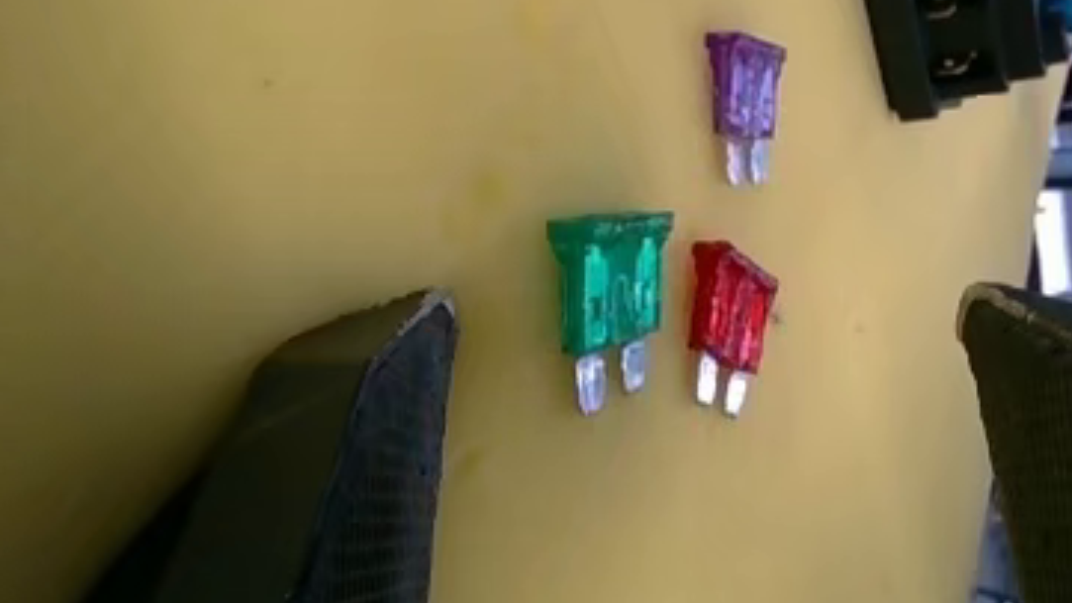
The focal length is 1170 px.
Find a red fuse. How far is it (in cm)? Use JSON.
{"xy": [731, 310], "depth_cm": 14.2}
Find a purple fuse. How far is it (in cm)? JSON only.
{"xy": [746, 66], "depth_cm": 15.1}
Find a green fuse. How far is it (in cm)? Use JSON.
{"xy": [607, 253], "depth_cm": 11.5}
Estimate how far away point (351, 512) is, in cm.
6.6
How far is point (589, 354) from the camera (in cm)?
11.4
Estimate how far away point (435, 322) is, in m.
0.09
